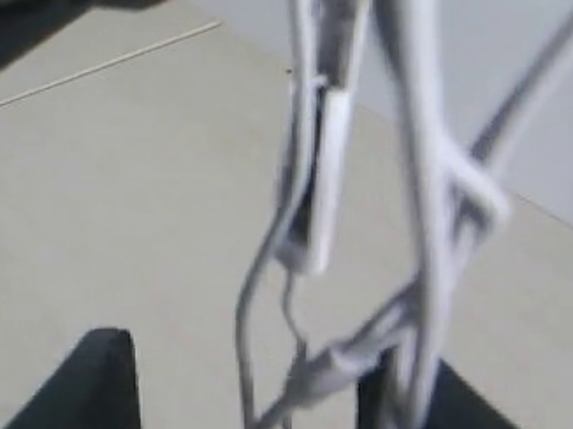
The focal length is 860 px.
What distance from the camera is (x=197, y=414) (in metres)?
0.511

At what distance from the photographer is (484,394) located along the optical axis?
0.534 m

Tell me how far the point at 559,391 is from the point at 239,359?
0.191m

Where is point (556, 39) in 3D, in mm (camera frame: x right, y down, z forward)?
(175, -114, 570)

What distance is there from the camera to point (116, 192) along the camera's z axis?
25.82 inches

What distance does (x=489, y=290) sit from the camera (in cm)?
60.0

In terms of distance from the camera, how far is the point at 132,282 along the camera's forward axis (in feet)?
1.927

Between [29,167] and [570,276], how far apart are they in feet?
1.340

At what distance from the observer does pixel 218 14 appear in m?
0.866

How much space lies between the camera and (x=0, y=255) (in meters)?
0.600

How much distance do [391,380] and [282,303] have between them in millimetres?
470

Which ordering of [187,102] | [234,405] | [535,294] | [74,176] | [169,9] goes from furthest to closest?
[169,9], [187,102], [74,176], [535,294], [234,405]

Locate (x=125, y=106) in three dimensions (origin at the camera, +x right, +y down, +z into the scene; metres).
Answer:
(-0.140, -0.094, 0.742)

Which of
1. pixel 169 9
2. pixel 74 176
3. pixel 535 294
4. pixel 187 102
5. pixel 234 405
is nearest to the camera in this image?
pixel 234 405

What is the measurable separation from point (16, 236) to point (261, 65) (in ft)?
0.968

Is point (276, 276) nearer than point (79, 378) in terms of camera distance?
No

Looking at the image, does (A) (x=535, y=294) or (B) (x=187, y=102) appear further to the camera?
(B) (x=187, y=102)

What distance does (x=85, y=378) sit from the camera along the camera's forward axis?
10.0cm

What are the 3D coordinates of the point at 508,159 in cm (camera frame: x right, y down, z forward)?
(16.6, -4.2, 66.0)

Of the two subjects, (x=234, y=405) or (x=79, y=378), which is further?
(x=234, y=405)

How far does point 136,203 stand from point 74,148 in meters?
0.087

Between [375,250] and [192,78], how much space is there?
0.264 metres

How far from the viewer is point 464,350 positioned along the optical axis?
22.03 inches
